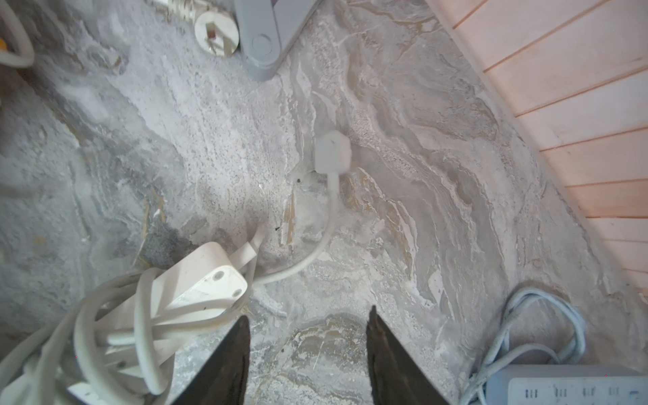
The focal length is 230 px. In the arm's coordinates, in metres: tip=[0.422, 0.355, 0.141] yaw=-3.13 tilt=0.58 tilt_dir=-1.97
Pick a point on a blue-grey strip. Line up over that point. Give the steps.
Blue-grey strip: pixel (568, 386)
Going straight down, the gripper lands at: (279, 266)
Error right in the picture ≈ 0.320 m
Error up in the picture ≈ -0.130 m
Picture right, in the arm's axes = (cos(yaw), sin(yaw)) = (cos(-3.13), sin(-3.13)) = (-1.000, -0.012)
Picture up, in the arm's axes = (-sin(yaw), cos(yaw)) = (0.012, -1.000)
Move = error right × picture right + error up × picture up = 0.320 × (-1.000, -0.012) + (-0.130) × (0.012, -1.000) = (-0.322, 0.126) m
Target = tip + move = (0.422, 0.355) + (-0.322, 0.126) = (0.100, 0.481) m
Length of the move = √((-0.322)² + 0.126²) = 0.346 m
Already lined up (within 0.02 m)? 0.346 ≥ 0.02, so no
